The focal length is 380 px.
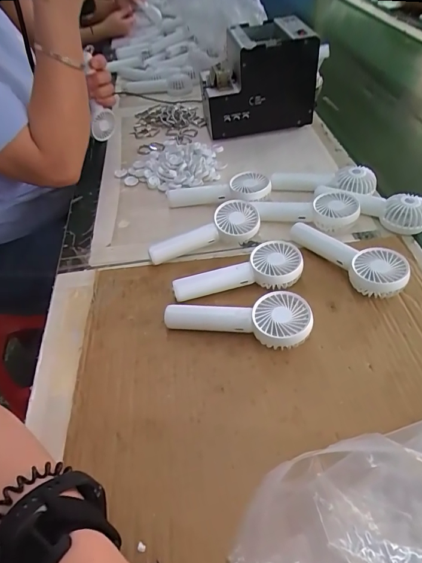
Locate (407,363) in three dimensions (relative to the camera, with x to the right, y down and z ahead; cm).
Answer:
(18.3, 7.6, 35.5)

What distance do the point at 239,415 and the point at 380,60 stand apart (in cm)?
152.6

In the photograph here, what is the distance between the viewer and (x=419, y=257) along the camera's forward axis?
449 mm

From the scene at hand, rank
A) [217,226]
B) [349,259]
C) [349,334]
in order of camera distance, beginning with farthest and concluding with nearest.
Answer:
[217,226] > [349,259] > [349,334]

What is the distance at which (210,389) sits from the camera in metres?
0.349

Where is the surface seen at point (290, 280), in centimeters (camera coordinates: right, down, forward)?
(8.5, -0.1, 40.9)

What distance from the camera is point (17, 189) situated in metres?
0.641

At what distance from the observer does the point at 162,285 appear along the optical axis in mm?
443

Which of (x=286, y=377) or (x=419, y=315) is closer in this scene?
(x=286, y=377)

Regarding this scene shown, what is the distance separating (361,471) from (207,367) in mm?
185

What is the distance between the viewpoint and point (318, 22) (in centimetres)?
160.4

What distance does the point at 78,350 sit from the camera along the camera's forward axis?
39.1 cm

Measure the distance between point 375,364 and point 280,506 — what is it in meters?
0.189

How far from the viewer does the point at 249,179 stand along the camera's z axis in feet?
1.756

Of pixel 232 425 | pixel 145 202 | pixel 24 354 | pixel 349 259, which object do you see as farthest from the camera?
pixel 24 354

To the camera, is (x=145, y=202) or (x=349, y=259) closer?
(x=349, y=259)

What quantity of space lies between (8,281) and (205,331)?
447 millimetres

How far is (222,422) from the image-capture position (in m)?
0.329

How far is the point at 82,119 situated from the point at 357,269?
0.525m

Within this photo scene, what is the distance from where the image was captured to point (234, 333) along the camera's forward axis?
1.264 feet

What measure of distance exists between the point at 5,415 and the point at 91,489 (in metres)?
0.101

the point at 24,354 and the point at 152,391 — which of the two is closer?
the point at 152,391

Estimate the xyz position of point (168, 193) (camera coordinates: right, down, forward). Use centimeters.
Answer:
(-6.1, -12.7, 55.2)
